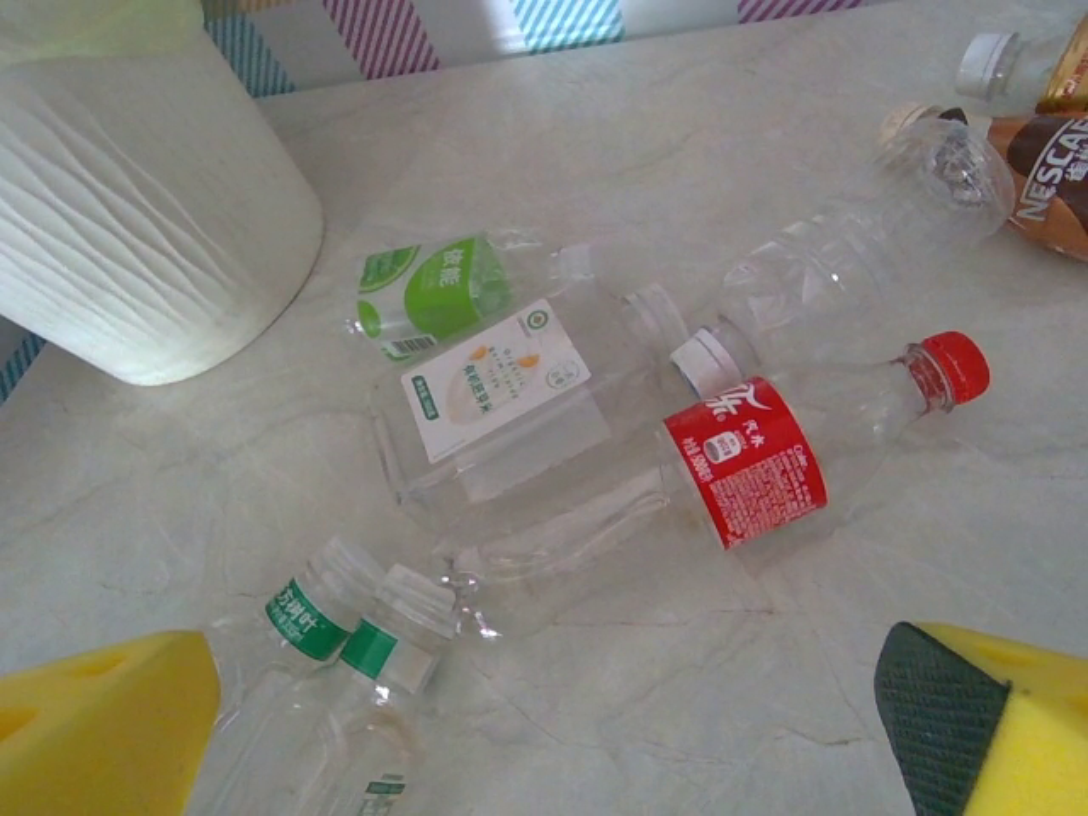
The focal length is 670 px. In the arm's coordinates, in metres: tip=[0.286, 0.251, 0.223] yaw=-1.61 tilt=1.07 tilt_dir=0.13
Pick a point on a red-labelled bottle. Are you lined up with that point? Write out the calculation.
Red-labelled bottle: pixel (740, 468)
Spot straight below the gripper: (713, 781)
Error right in the image: about 0.032 m
Error up in the image: about 0.101 m
Image right, in the arm's axes = (cos(yaw), sin(yaw)) = (cos(-1.61), sin(-1.61)) = (-0.039, -0.999)
Image up, in the arm's axes = (-sin(yaw), cos(yaw)) = (0.999, -0.039)
Move = error right * image right + error up * image up = 0.032 * (-0.039, -0.999) + 0.101 * (0.999, -0.039) = (0.100, -0.036) m
Target = tip + move = (0.286, 0.251) + (0.100, -0.036) = (0.386, 0.215) m
Length of the move = sqrt(0.100^2 + (-0.036)^2) = 0.106 m
Lined up (within 0.02 m)? 0.106 >= 0.02, so no
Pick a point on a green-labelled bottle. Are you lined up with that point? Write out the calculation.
Green-labelled bottle: pixel (434, 281)
Spot straight below the gripper: (713, 781)
Error right in the image: about -0.110 m
Error up in the image: about 0.245 m
Image right, in the arm's axes = (cos(yaw), sin(yaw)) = (cos(-1.61), sin(-1.61)) = (-0.039, -0.999)
Image up, in the arm's axes = (-sin(yaw), cos(yaw)) = (0.999, -0.039)
Move = error right * image right + error up * image up = -0.110 * (-0.039, -0.999) + 0.245 * (0.999, -0.039) = (0.249, 0.100) m
Target = tip + move = (0.286, 0.251) + (0.249, 0.100) = (0.535, 0.351) m
Length of the move = sqrt(0.249^2 + 0.100^2) = 0.268 m
Lined up (within 0.02 m)? 0.268 >= 0.02, so no
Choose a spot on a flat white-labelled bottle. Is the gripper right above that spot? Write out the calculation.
Flat white-labelled bottle: pixel (493, 400)
Spot straight below the gripper: (713, 781)
Error right in the image: about -0.074 m
Error up in the image: about 0.161 m
Image right, in the arm's axes = (cos(yaw), sin(yaw)) = (cos(-1.61), sin(-1.61)) = (-0.039, -0.999)
Image up, in the arm's axes = (-sin(yaw), cos(yaw)) = (0.999, -0.039)
Move = error right * image right + error up * image up = -0.074 * (-0.039, -0.999) + 0.161 * (0.999, -0.039) = (0.164, 0.068) m
Target = tip + move = (0.286, 0.251) + (0.164, 0.068) = (0.450, 0.319) m
Length of the move = sqrt(0.164^2 + 0.068^2) = 0.178 m
Lined up (within 0.02 m)? 0.178 >= 0.02, so no
